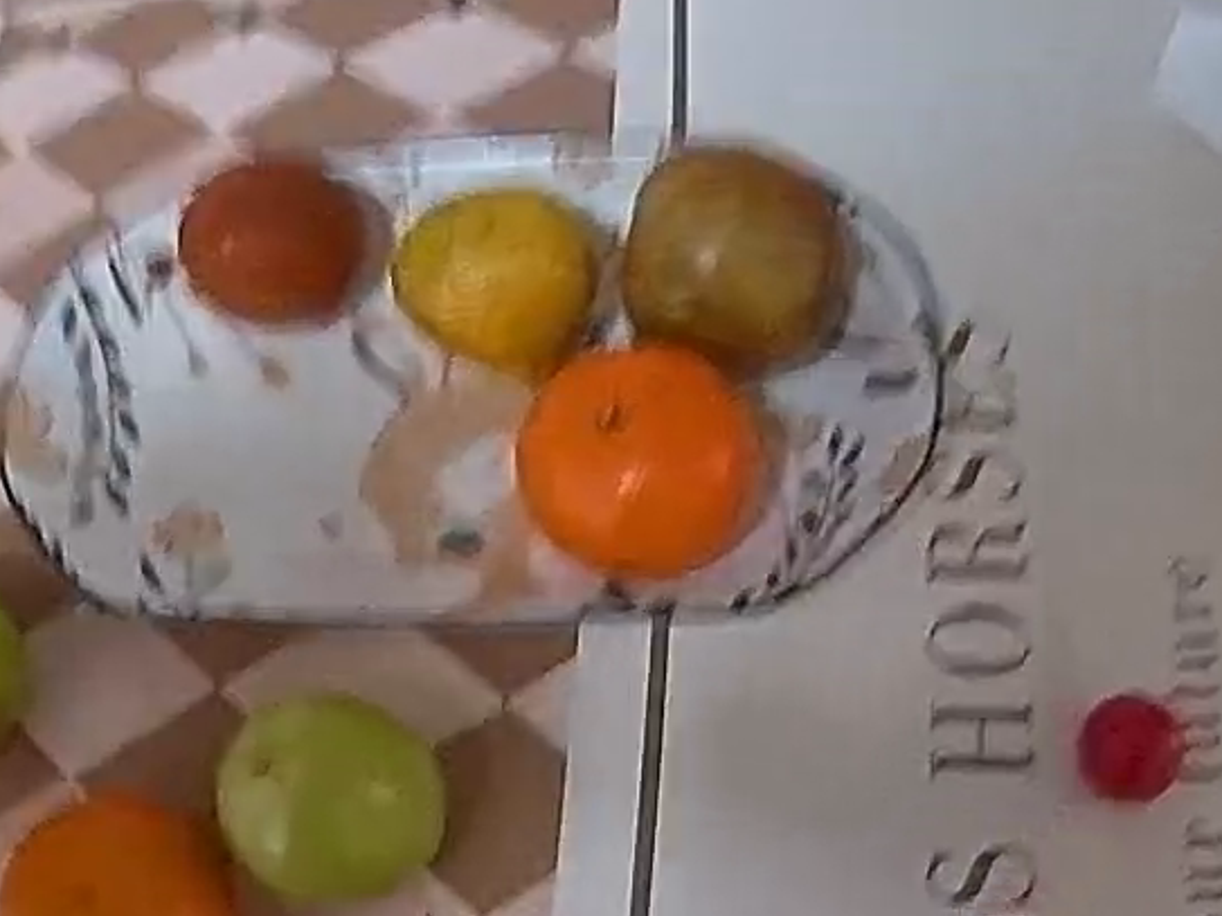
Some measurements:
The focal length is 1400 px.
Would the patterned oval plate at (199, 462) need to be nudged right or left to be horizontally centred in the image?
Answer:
right
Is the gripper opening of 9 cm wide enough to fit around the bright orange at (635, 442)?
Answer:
Yes.
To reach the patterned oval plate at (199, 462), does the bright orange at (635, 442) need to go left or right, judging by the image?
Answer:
left
